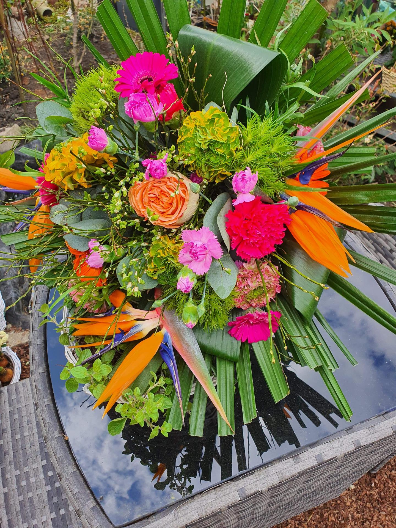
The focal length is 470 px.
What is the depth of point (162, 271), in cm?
48.4
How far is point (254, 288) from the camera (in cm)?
50.4
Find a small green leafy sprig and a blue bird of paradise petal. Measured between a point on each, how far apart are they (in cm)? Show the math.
Small green leafy sprig: at (145, 407), depth ≈ 49.6 cm
Blue bird of paradise petal: at (172, 367), depth ≈ 50.8 cm
Difference in the image plane ≈ 4.9 cm
Depth difference = 50.8 - 49.6 = 1.2 cm
Straight-line distance = sqrt(difference in the image plane^2 + depth difference^2) = sqrt(4.9^2 + 1.2^2) = 5.0 cm
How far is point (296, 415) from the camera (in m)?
0.621
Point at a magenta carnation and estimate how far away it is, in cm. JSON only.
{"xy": [256, 227], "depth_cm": 45.2}
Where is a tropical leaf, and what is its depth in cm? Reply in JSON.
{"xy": [233, 65], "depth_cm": 47.4}
